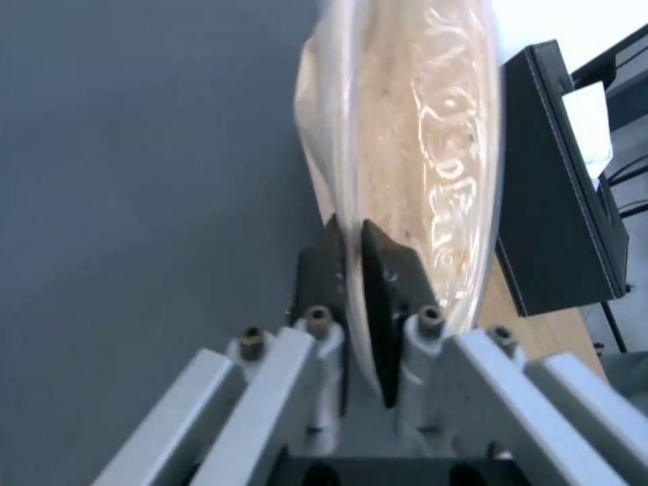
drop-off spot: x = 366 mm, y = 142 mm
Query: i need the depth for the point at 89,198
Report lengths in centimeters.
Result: 14.7
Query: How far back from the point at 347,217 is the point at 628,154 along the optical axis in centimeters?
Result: 192.3
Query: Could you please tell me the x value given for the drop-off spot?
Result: The x value given for the drop-off spot is 366 mm.
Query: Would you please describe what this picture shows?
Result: A robot gripper with black fingertips holds a beige item with shiny clear plastic over a dark grey surface, with a black box-like object off to the right.
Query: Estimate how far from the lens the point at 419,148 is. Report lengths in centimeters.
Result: 18.8
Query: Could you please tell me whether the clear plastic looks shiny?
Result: Yes, it does.
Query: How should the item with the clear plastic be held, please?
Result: Gently, without crushing or tearing it.
